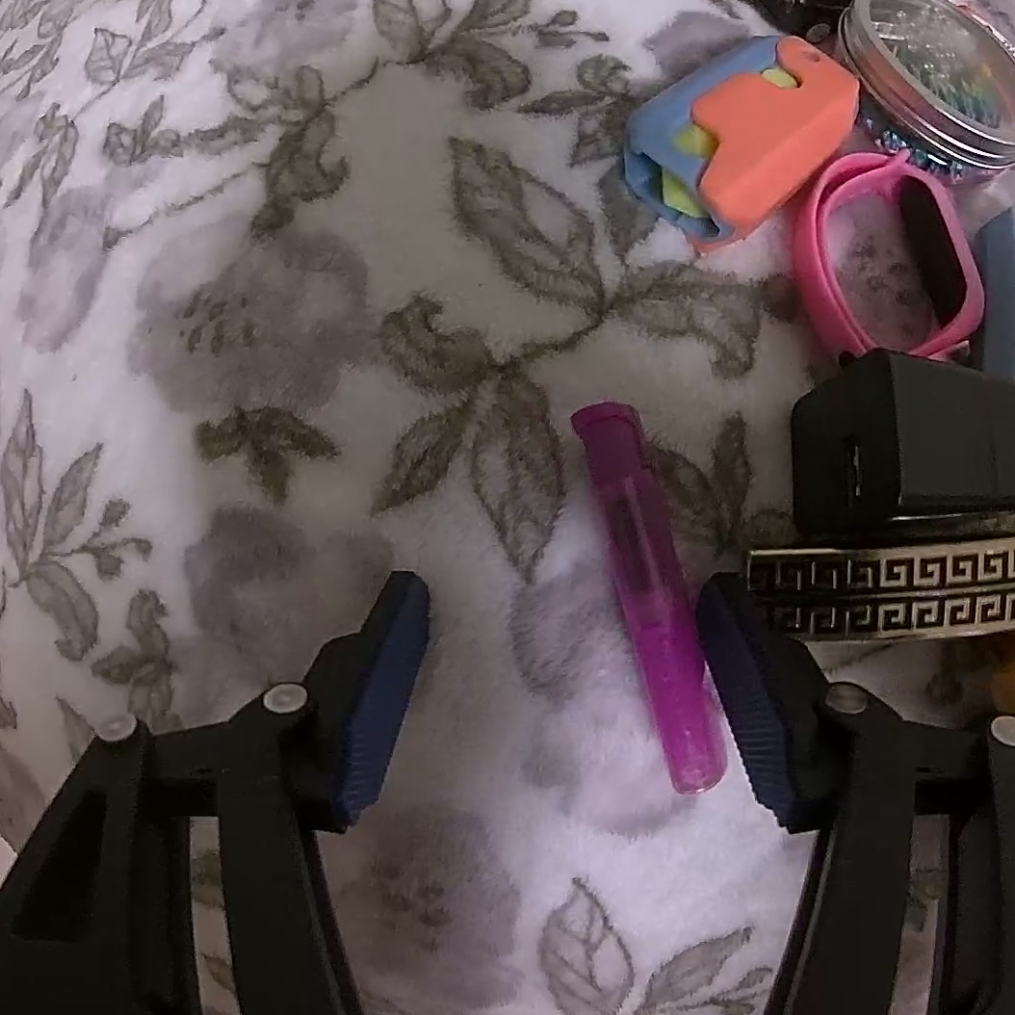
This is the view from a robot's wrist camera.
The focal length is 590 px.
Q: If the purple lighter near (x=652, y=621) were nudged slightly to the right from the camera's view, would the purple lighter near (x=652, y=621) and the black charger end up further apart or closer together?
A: Closer together
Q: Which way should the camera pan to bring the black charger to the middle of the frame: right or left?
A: Right
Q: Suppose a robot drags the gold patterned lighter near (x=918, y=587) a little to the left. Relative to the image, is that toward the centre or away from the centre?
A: Toward the centre
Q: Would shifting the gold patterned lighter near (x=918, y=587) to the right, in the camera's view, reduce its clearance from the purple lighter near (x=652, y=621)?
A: No
